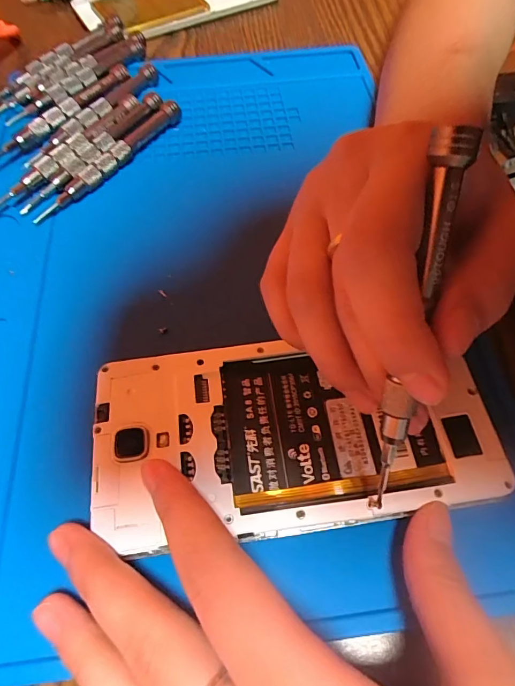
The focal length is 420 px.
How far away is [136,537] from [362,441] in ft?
0.268

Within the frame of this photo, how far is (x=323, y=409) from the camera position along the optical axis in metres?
0.156

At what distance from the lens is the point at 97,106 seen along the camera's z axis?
242 millimetres

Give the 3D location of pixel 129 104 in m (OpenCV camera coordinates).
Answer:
(-0.073, -0.137, 0.240)

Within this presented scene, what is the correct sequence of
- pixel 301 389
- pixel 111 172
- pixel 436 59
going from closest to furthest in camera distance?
pixel 301 389 < pixel 436 59 < pixel 111 172

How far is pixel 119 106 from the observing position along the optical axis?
239mm

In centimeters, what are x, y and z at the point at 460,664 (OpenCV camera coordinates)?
(4.9, 7.7, 10.0)

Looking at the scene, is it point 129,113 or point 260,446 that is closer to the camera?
point 260,446

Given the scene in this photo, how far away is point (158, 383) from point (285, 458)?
54 millimetres

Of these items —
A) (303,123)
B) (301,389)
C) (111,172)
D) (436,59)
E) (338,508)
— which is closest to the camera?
(338,508)

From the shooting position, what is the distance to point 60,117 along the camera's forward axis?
0.237 meters

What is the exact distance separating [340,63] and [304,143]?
8.3 cm

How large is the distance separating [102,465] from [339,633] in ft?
0.298

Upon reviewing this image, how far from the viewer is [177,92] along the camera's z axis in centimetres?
26.0

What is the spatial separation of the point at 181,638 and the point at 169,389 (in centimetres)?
7.7

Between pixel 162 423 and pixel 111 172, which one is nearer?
pixel 162 423

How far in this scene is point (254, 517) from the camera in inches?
5.30

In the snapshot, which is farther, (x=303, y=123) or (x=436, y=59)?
(x=303, y=123)

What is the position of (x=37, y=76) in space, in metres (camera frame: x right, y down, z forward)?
(-0.133, -0.162, 0.254)

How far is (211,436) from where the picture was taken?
14.7 cm

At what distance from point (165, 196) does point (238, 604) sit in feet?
0.638

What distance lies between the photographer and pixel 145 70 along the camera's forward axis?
0.257m

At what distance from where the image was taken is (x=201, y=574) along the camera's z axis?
0.103 metres
